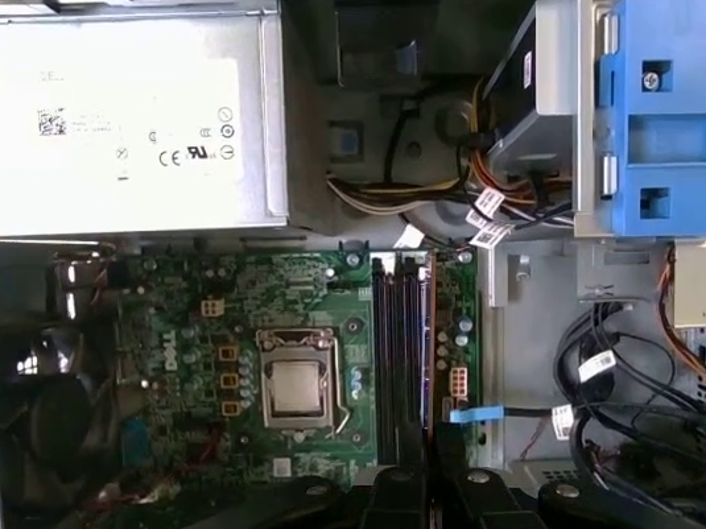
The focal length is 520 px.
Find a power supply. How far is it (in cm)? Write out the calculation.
Location: (112, 124)
Edges: (147, 11), (149, 231)
Apparent span = √((149 − 147)² + (231 − 11)²) = 220 px
True span ≈ 7.9 cm
Distance from the camera = focal length × true span / apparent span = 520 × 7.9 / 220 = 18.7 cm
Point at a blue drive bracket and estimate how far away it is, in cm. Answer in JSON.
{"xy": [665, 110], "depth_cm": 17.9}
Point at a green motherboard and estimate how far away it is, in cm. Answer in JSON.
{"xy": [205, 375], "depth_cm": 34.6}
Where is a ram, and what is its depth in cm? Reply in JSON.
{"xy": [428, 375], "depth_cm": 32.7}
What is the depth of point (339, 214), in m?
0.345
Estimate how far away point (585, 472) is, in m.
0.303
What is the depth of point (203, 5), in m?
0.185
